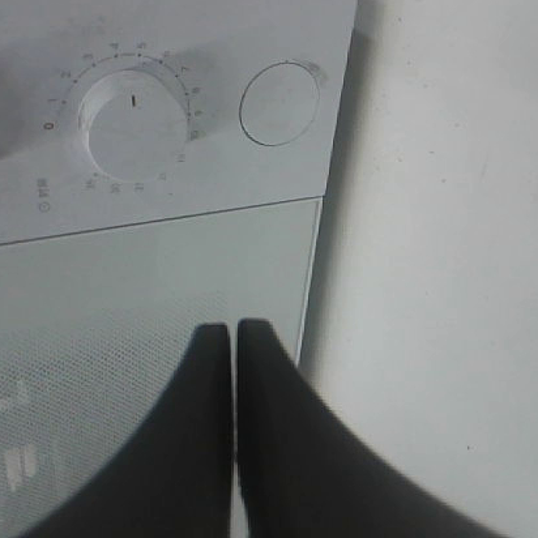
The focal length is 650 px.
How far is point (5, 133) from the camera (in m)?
0.23
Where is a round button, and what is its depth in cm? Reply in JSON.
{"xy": [278, 106], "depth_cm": 26.2}
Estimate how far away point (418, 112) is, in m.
0.25
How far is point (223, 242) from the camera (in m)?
0.28
